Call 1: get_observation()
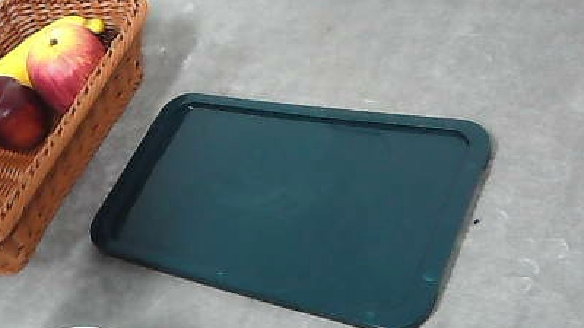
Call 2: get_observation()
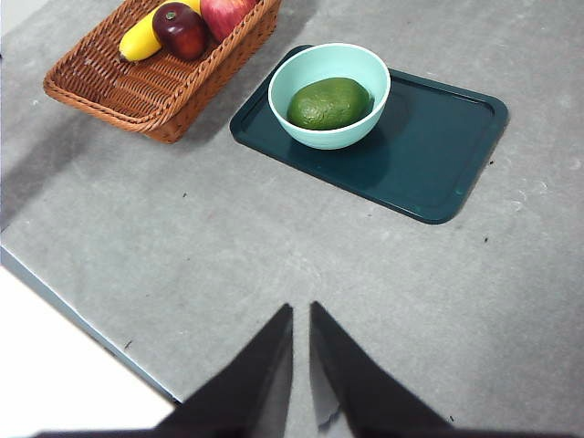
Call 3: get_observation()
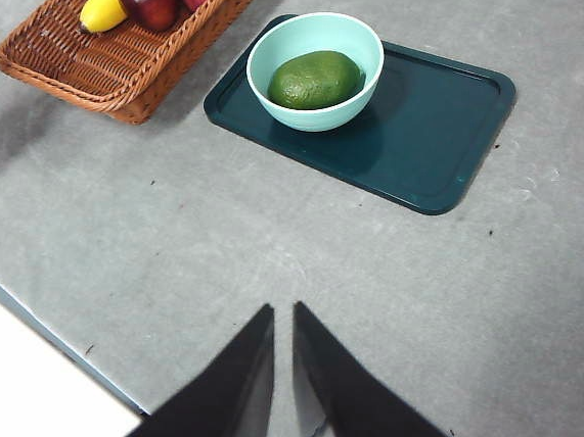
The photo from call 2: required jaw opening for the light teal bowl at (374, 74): 117 millimeters.
